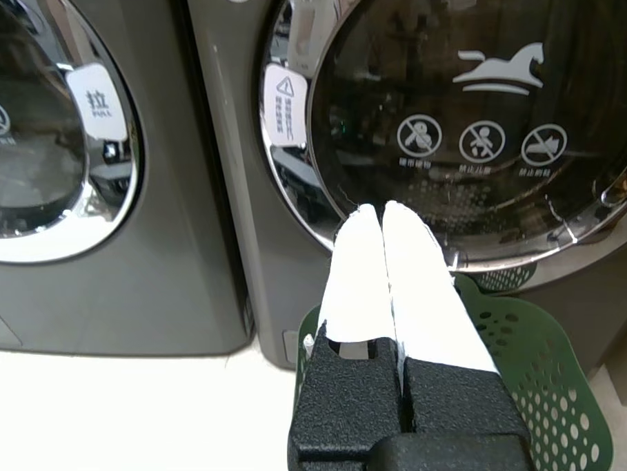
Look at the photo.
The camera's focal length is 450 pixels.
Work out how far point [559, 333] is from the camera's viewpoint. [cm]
Point [559, 333] sits about 62.5 centimeters away.

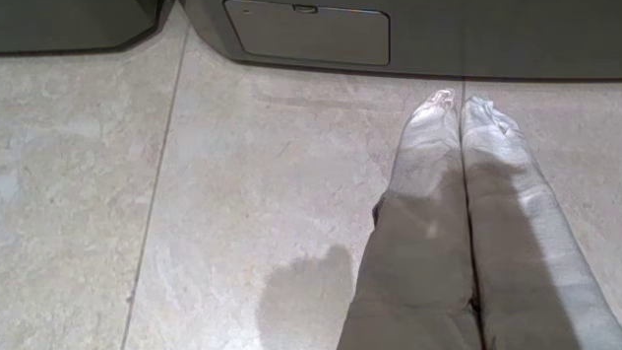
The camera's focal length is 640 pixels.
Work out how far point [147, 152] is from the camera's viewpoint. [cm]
Point [147, 152] sits about 75.4 centimeters away.

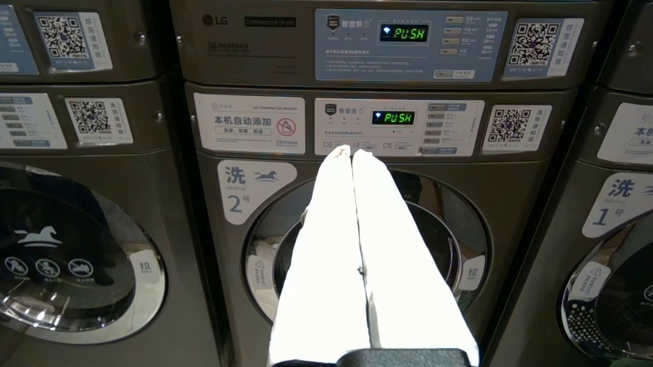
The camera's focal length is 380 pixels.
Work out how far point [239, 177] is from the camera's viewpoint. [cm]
Point [239, 177] sits about 70.4 centimeters away.

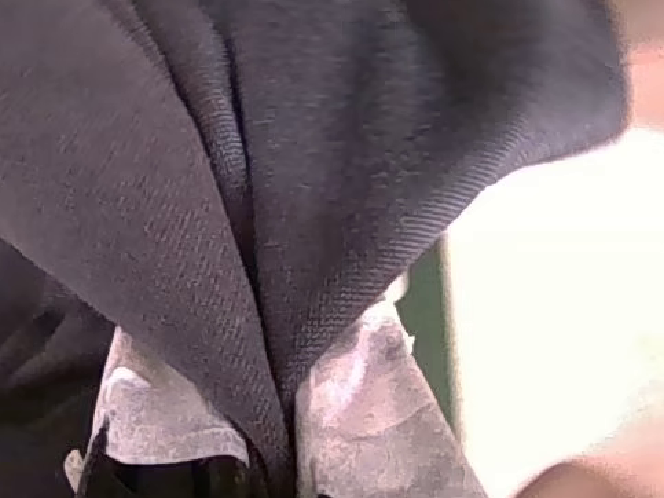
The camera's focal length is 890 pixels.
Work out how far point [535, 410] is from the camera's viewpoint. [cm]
Point [535, 410] sits about 86.1 centimeters away.

